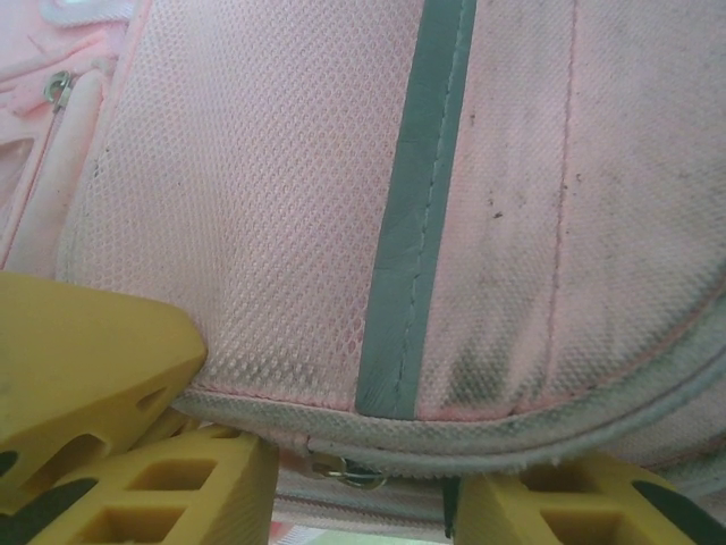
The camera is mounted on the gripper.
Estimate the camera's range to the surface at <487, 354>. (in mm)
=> Approx. 69 mm
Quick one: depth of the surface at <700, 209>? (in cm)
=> Approx. 6.9 cm
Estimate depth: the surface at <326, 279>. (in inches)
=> Approx. 3.2 in
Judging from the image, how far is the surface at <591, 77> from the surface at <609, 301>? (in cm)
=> Approx. 4.4 cm
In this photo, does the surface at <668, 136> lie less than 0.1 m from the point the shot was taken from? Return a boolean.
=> True
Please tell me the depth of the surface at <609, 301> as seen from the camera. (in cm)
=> Approx. 6.8 cm
